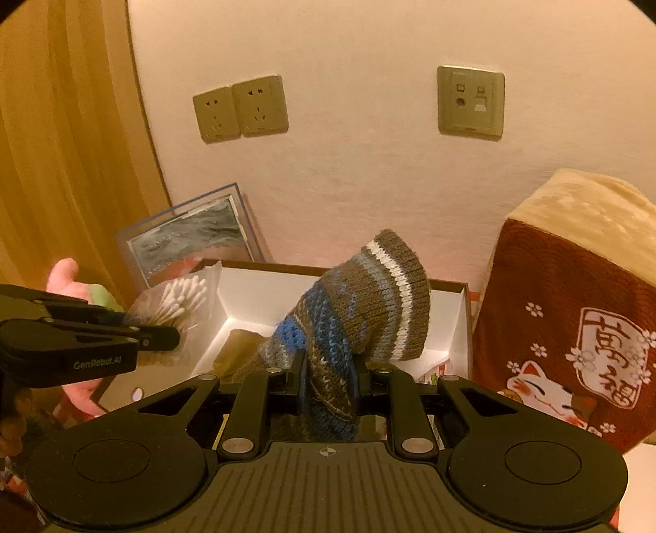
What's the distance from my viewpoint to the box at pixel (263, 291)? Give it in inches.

15.7 in

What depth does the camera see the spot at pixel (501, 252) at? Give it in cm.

21.7 cm

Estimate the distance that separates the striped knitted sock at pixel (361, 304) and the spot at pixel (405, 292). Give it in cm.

2.1 cm

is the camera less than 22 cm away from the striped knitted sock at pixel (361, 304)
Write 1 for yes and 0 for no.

1

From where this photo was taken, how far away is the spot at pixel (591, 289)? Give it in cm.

15.8 cm

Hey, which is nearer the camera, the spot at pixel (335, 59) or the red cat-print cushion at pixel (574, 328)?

the red cat-print cushion at pixel (574, 328)

